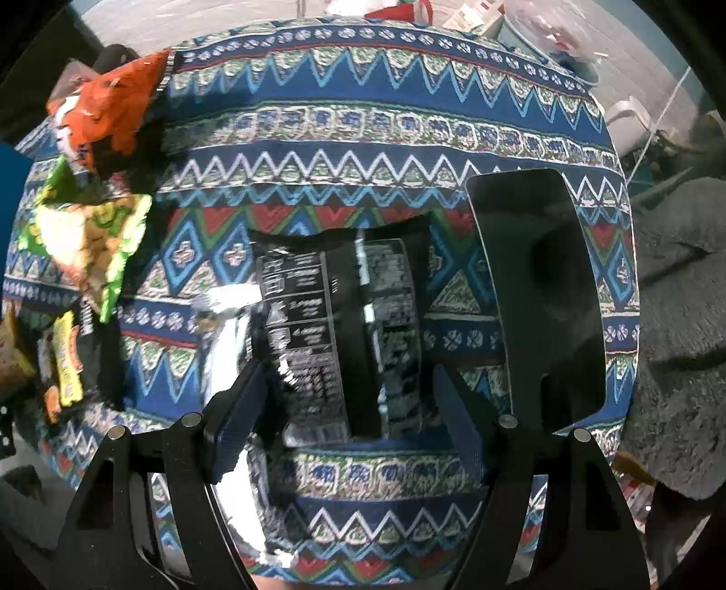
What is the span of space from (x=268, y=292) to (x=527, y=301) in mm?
132

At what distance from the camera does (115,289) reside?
12.8 centimetres

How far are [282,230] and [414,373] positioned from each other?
10.0cm

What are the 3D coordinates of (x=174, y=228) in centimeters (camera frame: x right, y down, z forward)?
(-11.2, -4.2, 14.8)

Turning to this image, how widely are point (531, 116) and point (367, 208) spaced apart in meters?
0.148

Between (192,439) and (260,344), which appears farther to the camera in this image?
(260,344)

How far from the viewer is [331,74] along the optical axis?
0.141 meters

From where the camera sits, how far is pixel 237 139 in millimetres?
149

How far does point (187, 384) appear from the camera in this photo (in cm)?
13.7

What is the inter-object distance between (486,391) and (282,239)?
134 millimetres

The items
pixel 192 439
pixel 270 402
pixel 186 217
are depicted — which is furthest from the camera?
pixel 186 217

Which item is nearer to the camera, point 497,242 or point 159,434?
point 159,434

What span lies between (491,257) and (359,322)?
0.265 feet

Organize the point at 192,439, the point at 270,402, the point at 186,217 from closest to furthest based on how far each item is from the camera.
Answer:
1. the point at 192,439
2. the point at 270,402
3. the point at 186,217

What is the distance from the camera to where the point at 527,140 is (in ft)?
0.468

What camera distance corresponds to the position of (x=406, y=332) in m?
0.115

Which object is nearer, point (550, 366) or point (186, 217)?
point (550, 366)

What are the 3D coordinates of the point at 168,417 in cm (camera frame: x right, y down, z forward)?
(-11.1, 7.5, 13.1)

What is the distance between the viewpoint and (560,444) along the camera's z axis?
0.060m

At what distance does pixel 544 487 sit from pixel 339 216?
21.7 centimetres

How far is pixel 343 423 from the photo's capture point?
112 mm

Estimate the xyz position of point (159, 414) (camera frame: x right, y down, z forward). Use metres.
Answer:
(-0.119, 0.074, 0.131)

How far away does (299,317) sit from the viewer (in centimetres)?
11.5
